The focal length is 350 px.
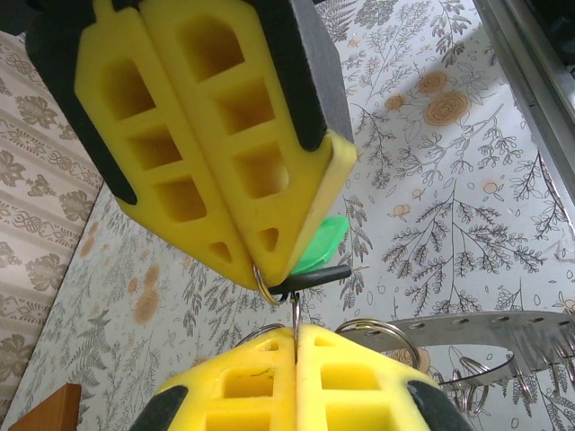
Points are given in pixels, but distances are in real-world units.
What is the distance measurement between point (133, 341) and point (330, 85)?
432 mm

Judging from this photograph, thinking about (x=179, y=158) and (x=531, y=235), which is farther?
(x=531, y=235)

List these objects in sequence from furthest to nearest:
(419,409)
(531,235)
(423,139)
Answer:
(423,139), (531,235), (419,409)

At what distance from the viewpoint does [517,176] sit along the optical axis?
9.84 inches

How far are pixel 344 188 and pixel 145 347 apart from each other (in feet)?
0.940

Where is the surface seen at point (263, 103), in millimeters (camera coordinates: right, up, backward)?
(-5, 22, -68)

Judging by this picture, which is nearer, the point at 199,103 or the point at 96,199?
the point at 199,103

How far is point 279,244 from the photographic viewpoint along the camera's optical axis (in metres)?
0.076

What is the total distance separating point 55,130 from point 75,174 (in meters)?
0.094

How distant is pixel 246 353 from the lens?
76 mm

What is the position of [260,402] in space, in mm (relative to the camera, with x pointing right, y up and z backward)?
(-5, -32, -60)

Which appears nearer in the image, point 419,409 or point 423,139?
point 419,409

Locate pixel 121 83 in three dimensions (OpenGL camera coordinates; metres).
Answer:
(-0.033, 0.026, -0.069)

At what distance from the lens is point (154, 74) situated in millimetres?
63

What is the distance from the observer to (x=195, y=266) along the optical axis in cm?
41.5

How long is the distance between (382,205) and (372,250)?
4.3cm

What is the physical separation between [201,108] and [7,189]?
708 millimetres

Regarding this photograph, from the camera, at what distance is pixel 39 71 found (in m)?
0.068

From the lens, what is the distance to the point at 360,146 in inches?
13.93

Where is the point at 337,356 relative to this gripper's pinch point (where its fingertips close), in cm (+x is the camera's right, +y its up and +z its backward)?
(0.8, 0.5, 2.0)

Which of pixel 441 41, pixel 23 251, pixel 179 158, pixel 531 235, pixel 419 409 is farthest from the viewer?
pixel 23 251

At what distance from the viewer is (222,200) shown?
7.4 cm

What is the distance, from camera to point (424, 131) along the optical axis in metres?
0.317

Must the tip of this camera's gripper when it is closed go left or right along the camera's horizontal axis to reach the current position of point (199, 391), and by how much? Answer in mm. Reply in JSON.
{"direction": "left", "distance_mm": 18}

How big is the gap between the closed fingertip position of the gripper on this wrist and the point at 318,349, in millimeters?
18

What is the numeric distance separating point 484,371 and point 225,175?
210 millimetres

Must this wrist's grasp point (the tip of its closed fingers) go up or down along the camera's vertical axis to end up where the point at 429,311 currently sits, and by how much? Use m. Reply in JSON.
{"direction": "down", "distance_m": 0.031}
